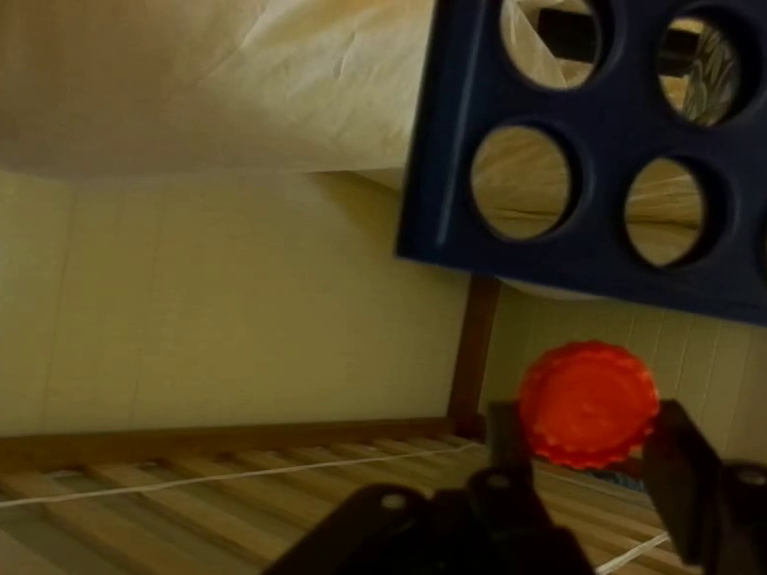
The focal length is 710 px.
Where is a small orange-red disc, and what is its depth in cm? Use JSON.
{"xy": [588, 404], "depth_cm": 15.7}
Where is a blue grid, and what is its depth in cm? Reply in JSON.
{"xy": [748, 145], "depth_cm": 15.8}
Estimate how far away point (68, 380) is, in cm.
127.5
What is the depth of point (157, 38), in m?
0.389
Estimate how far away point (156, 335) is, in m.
1.403
